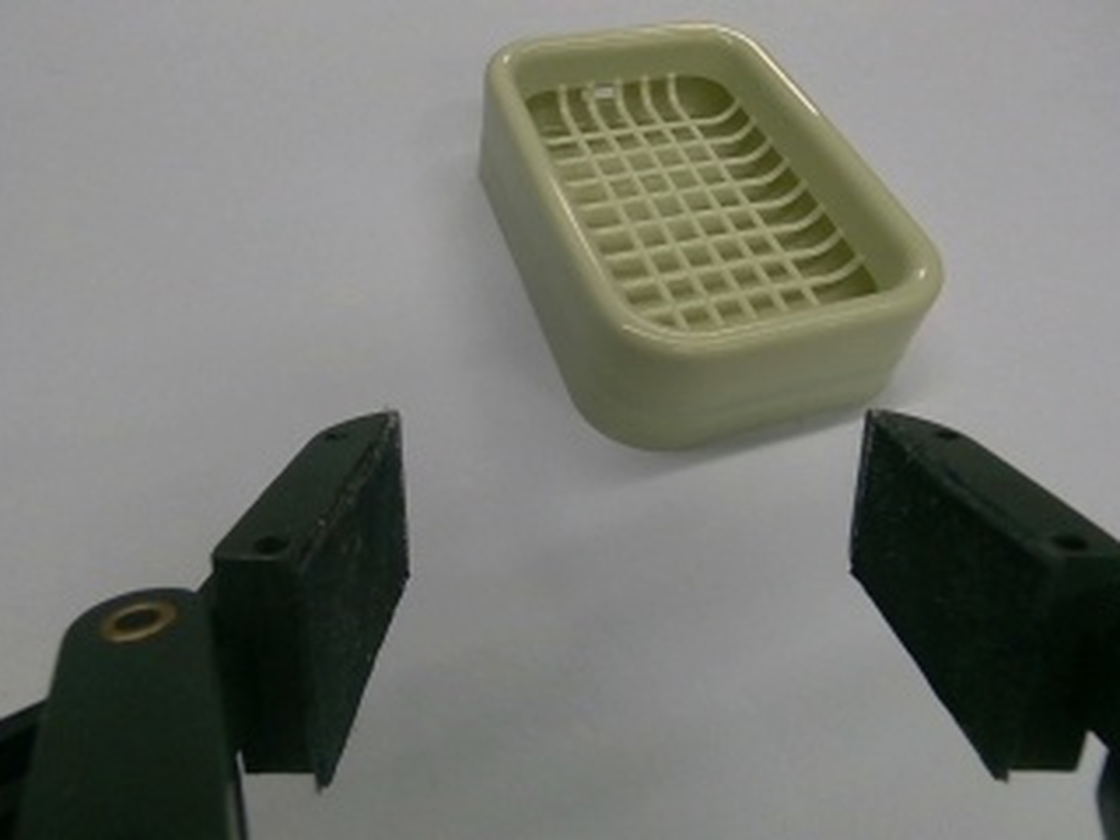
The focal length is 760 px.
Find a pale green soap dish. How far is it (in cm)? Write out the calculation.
Location: (726, 253)
Endpoints: (526, 289), (856, 154)
Size in pixels = √((856 − 526)² + (289 − 154)²) = 357 px
Real size ≈ 9.1 cm
Distance = focal length × real size / size in pixels = 760 × 9.1 / 357 = 19.4 cm
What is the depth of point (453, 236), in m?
0.214
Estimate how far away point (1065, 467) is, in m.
0.181
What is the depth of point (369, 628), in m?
0.086
